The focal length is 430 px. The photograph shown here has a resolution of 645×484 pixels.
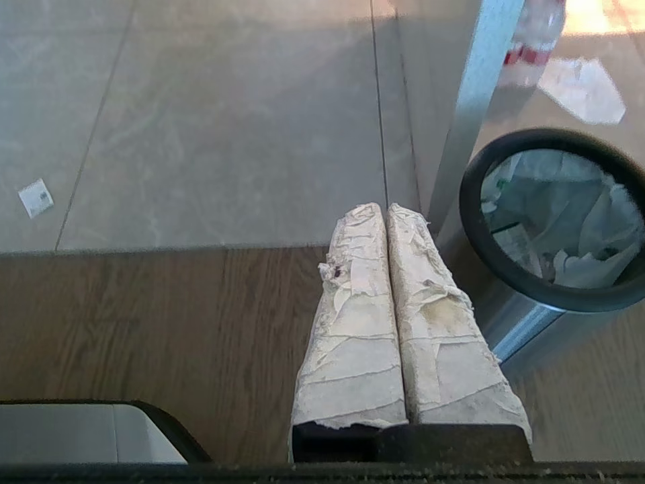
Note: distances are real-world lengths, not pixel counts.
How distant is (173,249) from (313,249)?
0.845ft

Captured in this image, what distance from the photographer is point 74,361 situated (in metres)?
0.728

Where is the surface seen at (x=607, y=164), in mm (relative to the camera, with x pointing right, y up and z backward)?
(309, 84, -450)

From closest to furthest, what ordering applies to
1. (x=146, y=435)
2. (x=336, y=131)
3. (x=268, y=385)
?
1. (x=146, y=435)
2. (x=268, y=385)
3. (x=336, y=131)

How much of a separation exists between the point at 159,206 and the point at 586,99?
94.2cm

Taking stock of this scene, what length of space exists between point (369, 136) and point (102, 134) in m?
0.573

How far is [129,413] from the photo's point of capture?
1.417ft

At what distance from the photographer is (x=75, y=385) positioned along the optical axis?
70.9cm

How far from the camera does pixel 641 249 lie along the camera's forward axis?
41.6cm

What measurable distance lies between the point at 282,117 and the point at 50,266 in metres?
0.531

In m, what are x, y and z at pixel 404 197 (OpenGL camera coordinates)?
(0.160, 0.085, -0.830)

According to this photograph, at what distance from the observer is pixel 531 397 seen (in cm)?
65.2

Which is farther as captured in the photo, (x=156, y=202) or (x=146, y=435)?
(x=156, y=202)

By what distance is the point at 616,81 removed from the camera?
3.121ft

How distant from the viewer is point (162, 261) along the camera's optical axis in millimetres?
799

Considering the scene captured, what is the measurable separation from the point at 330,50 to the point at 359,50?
6.9 centimetres

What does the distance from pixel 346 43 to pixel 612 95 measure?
62.3cm

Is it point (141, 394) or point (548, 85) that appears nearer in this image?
point (141, 394)

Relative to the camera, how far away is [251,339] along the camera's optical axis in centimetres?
72.2

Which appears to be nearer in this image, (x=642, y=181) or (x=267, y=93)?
(x=642, y=181)

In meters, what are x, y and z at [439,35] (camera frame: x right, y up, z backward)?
(0.158, 0.278, -0.574)

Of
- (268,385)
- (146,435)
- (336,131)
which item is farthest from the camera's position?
(336,131)

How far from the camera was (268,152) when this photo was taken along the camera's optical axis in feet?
2.945
